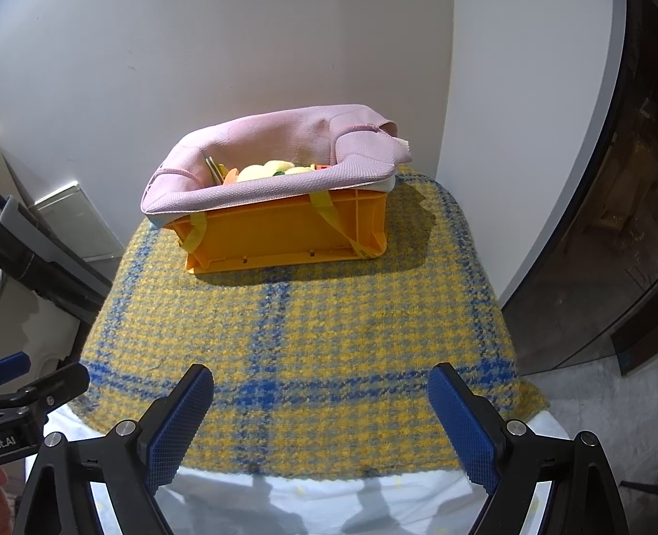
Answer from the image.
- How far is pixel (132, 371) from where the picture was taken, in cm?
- About 31.2 cm
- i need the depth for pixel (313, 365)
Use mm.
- About 315 mm
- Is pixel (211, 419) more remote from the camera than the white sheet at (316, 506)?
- Yep
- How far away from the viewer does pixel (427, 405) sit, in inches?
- About 10.7 in
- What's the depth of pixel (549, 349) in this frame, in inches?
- About 28.4 in
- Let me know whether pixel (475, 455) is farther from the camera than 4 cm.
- Yep
